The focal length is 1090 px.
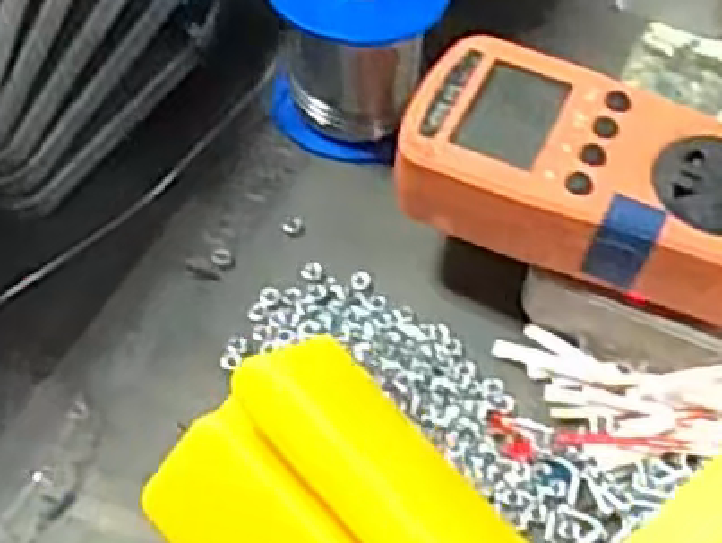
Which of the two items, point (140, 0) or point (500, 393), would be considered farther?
point (140, 0)

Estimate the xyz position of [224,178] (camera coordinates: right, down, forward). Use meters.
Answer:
(-0.053, -0.036, 0.434)

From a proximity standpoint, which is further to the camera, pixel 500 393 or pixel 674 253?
pixel 500 393

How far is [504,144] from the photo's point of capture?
352 millimetres

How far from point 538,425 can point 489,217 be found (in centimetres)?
7.1

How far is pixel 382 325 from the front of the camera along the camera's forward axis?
1.255 ft

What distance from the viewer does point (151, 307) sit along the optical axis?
0.388m

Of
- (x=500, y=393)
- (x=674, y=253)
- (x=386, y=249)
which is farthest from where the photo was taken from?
(x=386, y=249)

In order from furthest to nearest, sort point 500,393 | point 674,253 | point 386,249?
point 386,249
point 500,393
point 674,253

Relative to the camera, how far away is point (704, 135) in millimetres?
361

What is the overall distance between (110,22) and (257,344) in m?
0.130

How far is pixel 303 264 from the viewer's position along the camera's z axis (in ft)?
1.326

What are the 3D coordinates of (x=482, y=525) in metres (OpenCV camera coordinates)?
(0.022, 0.046, 0.193)

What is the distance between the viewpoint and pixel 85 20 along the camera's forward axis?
0.394m

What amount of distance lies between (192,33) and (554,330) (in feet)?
0.632

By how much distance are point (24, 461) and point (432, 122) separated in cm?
16.9

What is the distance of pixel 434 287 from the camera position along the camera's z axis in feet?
1.306

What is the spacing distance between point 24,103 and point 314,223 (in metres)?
0.110

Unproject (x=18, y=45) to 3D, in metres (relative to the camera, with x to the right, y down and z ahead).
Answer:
(-0.113, -0.075, 0.373)

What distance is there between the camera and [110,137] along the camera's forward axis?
434 mm

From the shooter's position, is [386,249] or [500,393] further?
[386,249]

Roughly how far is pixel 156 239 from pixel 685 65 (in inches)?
8.65

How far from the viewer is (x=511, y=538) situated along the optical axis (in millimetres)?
195
